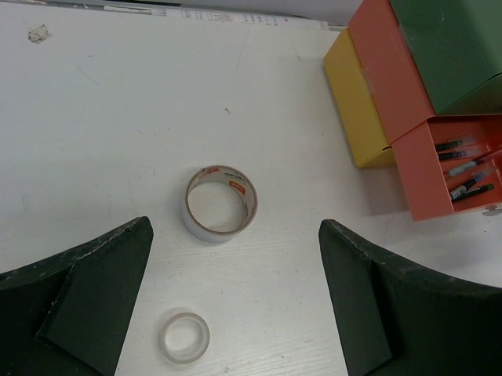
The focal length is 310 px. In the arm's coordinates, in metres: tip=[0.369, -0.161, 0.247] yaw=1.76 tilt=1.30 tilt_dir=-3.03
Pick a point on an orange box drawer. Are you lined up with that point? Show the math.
Orange box drawer: at (426, 183)
Spot straight below the gripper: (183, 280)
Gap right in the image ≈ 0.251 m
Gap up in the image ≈ 0.103 m
Image right, in the arm's axes = (cos(yaw), sin(yaw)) = (cos(1.76), sin(1.76)) = (-0.188, 0.982)
Image up, in the arm's axes = (-sin(yaw), cos(yaw)) = (-0.982, -0.188)
Move = gap right × image right + gap up × image up = 0.251 × (-0.188, 0.982) + 0.103 × (-0.982, -0.188) = (-0.148, 0.227) m
Goal = tip + move = (0.369, -0.161) + (-0.148, 0.227) = (0.221, 0.066) m
Length of the move = √((-0.148)² + 0.227²) = 0.271 m
Lined up (within 0.02 m)? 0.271 ≥ 0.02, so no
